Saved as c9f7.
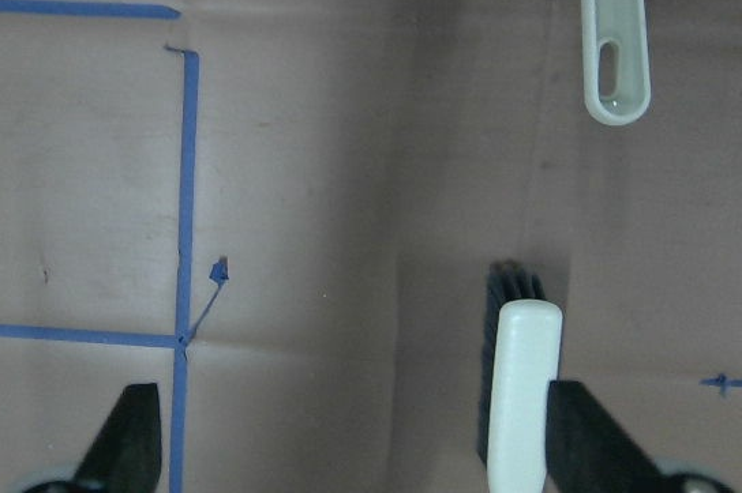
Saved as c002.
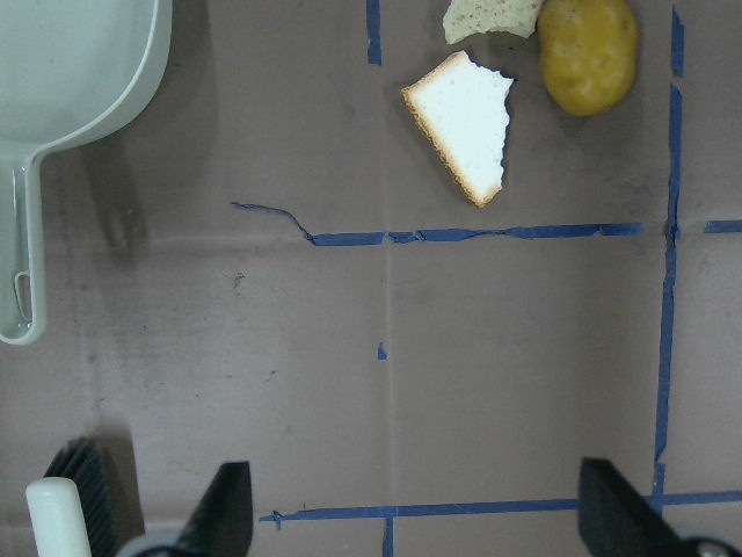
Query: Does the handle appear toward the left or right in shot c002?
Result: left
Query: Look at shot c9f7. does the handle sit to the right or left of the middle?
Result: right
